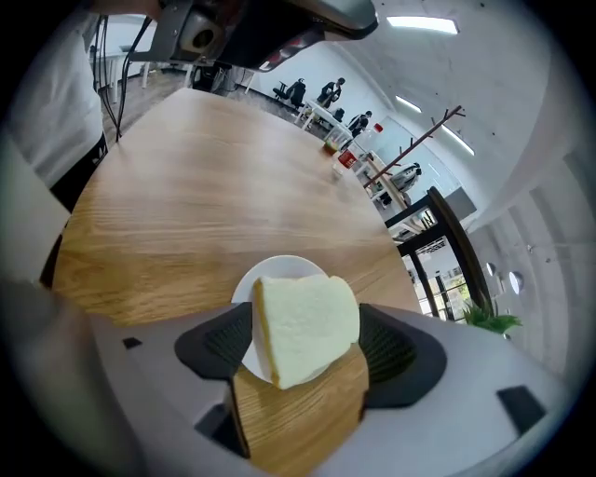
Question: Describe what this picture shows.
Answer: A robot gripper is closing around a slice of bread on a white plate on a wooden table, with people and furniture in a bright room behind it.

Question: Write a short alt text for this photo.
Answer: Gripper holding bread over a plate

Question: What's the 3D distance the plate seen at (279, 266) to pixel (371, 298)?
Answer: ~8.4 inches

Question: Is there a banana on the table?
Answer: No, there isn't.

Question: Compared with pixel (371, 298), is pixel (381, 153) farther from the camera? Answer yes or no.
Answer: yes

Question: ok so the plate seen at (279, 266) and pixel (209, 251), which one is further away from the camera in this shot
Answer: the plate seen at (279, 266)

Question: What's the camera's distance to pixel (397, 133)?
Answer: ~153.8 inches

